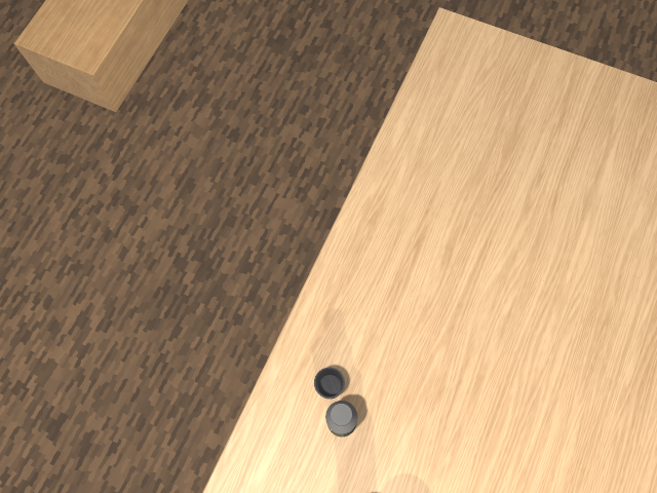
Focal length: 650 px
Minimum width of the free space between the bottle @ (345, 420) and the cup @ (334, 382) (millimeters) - 10mm
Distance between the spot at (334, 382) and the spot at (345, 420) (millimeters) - 130mm
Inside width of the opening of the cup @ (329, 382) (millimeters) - 43mm
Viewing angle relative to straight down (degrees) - 20°
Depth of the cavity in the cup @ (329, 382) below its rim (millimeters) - 38mm
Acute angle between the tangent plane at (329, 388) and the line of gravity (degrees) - 90°
